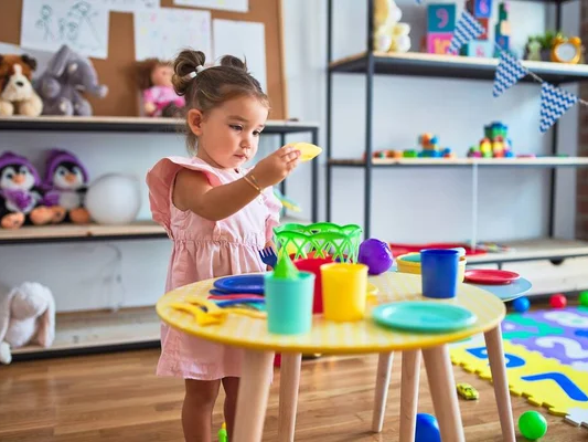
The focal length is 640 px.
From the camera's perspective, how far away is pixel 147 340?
2.39 m

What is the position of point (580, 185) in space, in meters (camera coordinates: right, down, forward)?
(1.59, -0.20, 3.50)

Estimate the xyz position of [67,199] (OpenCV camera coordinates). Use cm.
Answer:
(-89, -8, 251)

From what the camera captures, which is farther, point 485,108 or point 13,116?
point 485,108

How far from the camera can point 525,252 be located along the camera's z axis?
9.74 ft

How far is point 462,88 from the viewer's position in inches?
126

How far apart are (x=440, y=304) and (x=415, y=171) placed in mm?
2277

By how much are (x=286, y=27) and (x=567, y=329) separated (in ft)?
5.81

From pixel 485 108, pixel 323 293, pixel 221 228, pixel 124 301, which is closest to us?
pixel 323 293

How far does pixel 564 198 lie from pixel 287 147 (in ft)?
9.41

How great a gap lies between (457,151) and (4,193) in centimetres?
209

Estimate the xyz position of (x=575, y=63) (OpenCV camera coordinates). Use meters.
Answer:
(1.35, -0.75, 3.03)

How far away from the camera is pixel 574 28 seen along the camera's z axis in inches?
135

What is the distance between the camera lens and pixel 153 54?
8.65 feet

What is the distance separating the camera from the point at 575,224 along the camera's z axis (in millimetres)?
3542

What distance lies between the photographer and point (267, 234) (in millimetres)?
1467

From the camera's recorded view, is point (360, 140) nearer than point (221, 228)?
No

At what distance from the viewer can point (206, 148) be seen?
4.32 feet

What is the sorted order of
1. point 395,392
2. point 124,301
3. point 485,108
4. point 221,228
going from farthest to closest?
point 485,108, point 124,301, point 395,392, point 221,228

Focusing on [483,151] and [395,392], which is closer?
[395,392]

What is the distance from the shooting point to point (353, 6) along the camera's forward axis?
117 inches

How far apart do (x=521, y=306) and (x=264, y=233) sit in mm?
1788

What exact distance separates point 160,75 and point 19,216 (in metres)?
0.75
